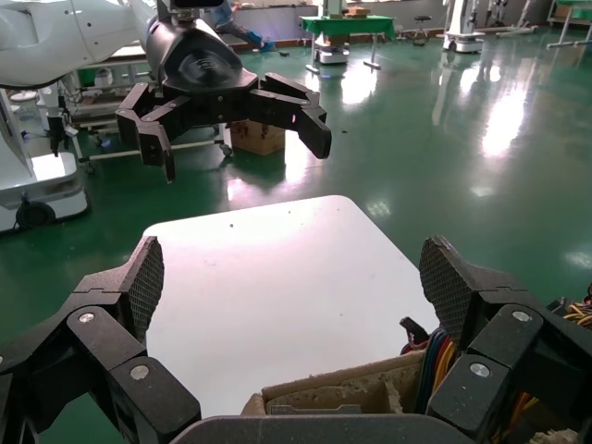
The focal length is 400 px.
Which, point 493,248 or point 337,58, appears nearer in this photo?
point 493,248

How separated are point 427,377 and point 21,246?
2445 millimetres

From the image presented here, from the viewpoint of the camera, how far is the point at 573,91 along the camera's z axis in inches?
177.71

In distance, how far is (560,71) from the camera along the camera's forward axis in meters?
5.136

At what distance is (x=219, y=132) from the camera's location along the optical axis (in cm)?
325.9

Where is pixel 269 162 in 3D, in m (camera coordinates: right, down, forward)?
(-0.205, -0.449, 3.040)

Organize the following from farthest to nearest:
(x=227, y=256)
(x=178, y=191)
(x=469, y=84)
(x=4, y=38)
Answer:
(x=469, y=84)
(x=178, y=191)
(x=227, y=256)
(x=4, y=38)

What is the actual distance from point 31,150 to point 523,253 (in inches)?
146.81

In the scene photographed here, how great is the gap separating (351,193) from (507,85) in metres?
3.122

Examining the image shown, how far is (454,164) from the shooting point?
3030 millimetres

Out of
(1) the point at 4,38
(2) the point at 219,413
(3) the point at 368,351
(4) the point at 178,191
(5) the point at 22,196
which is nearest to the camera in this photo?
(1) the point at 4,38

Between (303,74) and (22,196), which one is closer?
(22,196)

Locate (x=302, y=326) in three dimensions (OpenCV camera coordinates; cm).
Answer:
(1.1, 19.3, 74.3)

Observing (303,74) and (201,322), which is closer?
(201,322)

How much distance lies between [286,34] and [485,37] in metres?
3.332

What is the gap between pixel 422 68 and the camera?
535.0cm

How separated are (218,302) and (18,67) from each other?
0.511 m

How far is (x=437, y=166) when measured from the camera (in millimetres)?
2991

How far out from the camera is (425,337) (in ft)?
1.408

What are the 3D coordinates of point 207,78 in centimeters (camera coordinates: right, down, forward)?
(-7.6, -12.3, 33.9)

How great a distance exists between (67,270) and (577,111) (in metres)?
4.472

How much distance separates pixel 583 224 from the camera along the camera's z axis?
240.9 centimetres

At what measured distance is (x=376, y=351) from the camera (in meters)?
0.696
